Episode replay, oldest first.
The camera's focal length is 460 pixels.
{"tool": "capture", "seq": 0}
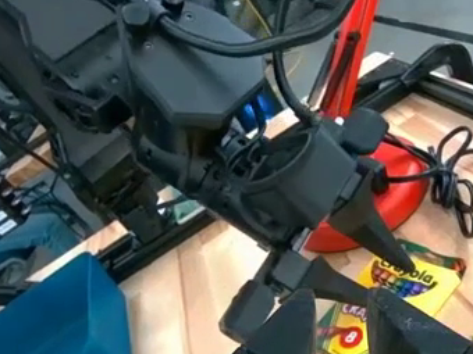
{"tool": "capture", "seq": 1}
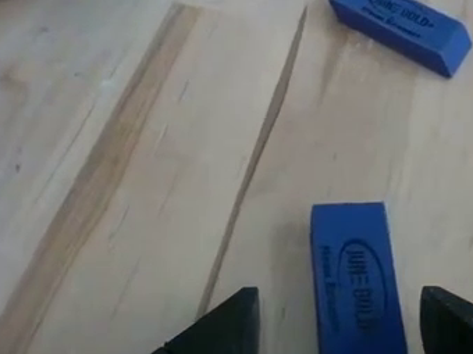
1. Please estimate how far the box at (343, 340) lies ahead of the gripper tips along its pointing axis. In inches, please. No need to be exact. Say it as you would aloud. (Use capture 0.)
seven inches
